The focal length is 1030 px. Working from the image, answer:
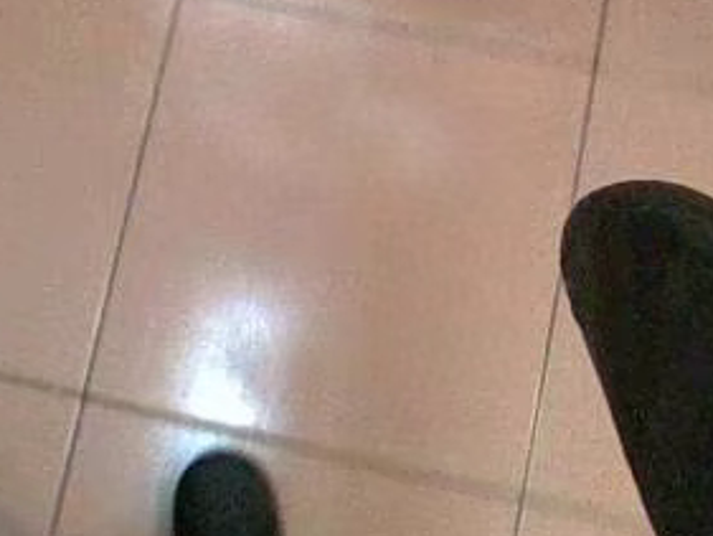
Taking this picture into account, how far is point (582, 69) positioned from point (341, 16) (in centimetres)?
16.9

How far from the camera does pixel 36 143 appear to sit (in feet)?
2.254

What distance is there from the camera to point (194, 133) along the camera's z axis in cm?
69.5

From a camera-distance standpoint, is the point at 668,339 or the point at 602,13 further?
the point at 602,13

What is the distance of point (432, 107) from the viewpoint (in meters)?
0.707

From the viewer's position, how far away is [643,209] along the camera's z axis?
0.094m

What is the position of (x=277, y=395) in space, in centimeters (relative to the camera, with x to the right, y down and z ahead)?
(-5.5, 8.4, 68.3)

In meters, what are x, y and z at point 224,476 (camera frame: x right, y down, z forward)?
(-0.086, 0.132, 0.655)

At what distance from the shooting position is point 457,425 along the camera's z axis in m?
0.689

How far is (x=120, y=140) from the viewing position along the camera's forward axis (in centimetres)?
69.1

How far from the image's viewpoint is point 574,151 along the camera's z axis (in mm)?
711

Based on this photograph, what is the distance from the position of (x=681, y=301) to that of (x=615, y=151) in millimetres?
649

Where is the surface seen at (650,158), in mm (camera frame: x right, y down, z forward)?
(195, -75, 715)

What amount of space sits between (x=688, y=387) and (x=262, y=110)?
2.071ft

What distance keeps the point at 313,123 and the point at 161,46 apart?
12.1cm

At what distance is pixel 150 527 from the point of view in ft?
2.190

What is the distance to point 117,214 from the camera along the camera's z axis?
0.686m

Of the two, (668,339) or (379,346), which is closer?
(668,339)

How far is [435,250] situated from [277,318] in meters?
0.116
